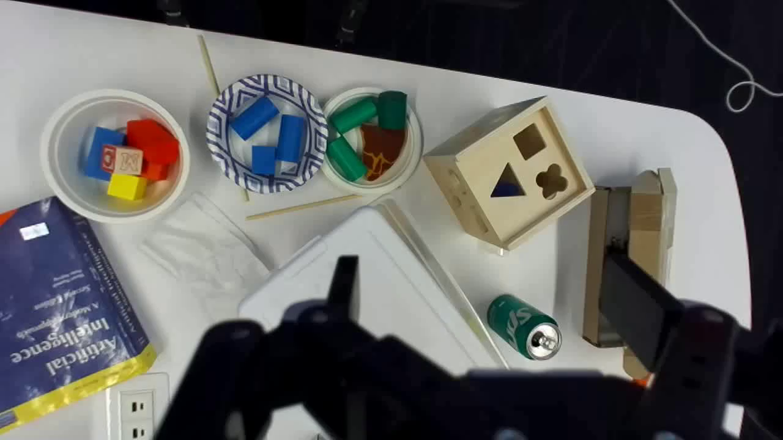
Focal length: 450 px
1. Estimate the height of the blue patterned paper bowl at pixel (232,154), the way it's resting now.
3.4 centimeters
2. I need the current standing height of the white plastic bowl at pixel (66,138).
5.9 centimeters
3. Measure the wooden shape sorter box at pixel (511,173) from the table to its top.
13.6 centimeters
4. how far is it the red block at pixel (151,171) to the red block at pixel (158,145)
3.5 centimeters
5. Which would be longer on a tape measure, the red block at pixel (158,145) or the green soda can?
The green soda can
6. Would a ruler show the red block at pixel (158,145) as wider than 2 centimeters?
Yes
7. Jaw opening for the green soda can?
6.3 centimeters
